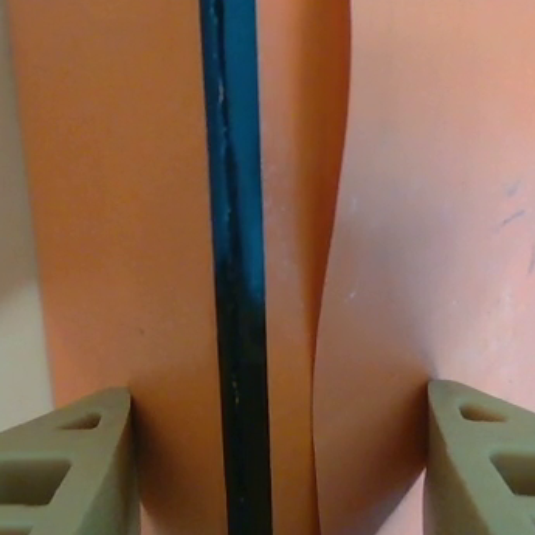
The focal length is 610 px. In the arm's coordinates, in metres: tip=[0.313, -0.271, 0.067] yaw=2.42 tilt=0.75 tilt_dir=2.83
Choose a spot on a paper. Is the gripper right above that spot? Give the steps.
Paper: pixel (532, 131)
Going straight down, the gripper lands at: (278, 416)
Gap right in the picture ≈ 0.035 m
Gap up in the picture ≈ 0.044 m
Picture right, in the arm's axes = (cos(yaw), sin(yaw)) = (cos(2.42), sin(2.42)) = (-0.751, 0.661)
Picture up, in the arm's axes = (-sin(yaw), cos(yaw)) = (-0.661, -0.751)
Move = gap right × picture right + gap up × picture up = 0.035 × (-0.751, 0.661) + 0.044 × (-0.661, -0.751) = (-0.055, -0.010) m
Target = tip + move = (0.313, -0.271) + (-0.055, -0.010) = (0.258, -0.281) m
Distance to move = √((-0.055)² + (-0.010)²) = 0.056 m
Lined up (within 0.02 m)? 0.056 ≥ 0.02, so no
